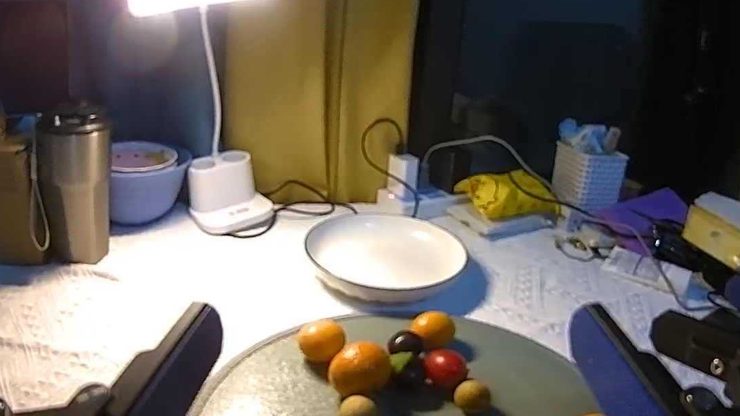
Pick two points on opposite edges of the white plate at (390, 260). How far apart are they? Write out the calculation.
Actual span ≈ 17.2 cm
Edge pixels: (307, 254), (466, 263)
Apparent span = √((466 − 307)² + (263 − 254)²) = 159 px
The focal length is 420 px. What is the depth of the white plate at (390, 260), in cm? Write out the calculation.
Depth = focal length × actual span ÷ apparent span = 420 × 17.2 ÷ 159 = 45.4 cm
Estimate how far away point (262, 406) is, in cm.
25.2
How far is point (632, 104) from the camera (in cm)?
93.8
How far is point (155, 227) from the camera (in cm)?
47.2
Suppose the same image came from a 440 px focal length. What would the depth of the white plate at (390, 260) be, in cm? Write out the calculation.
Depth = focal length × actual span ÷ apparent span = 440 × 17.2 ÷ 159 = 47.6 cm
